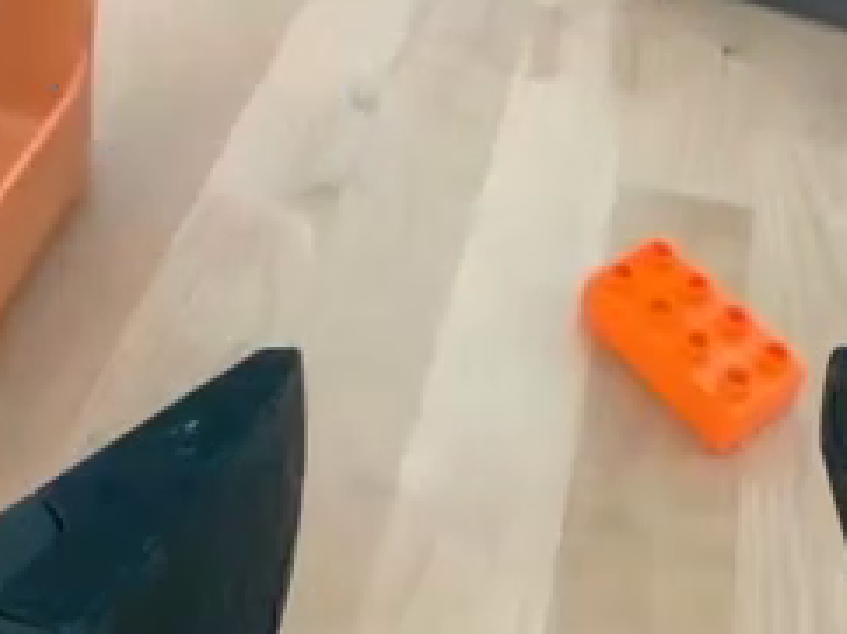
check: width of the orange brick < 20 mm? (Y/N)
N

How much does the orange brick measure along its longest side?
roughly 68 mm

